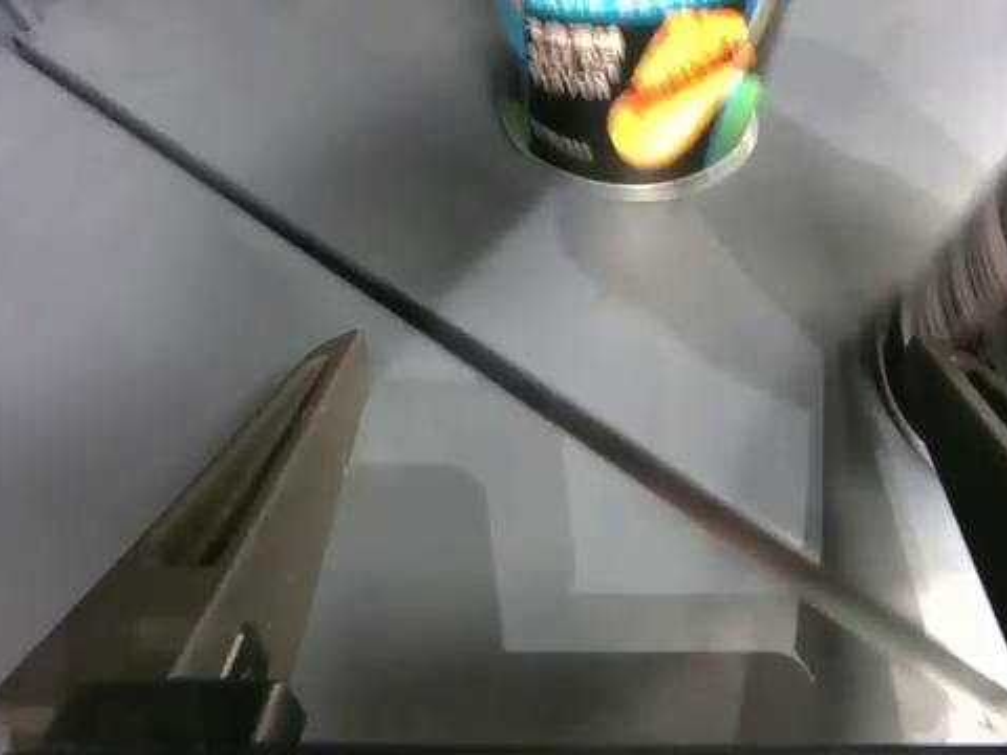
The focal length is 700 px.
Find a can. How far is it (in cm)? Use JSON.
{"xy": [634, 72], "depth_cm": 14.3}
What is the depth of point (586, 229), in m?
0.167
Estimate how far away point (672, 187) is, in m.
0.174
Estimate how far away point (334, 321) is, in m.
0.153
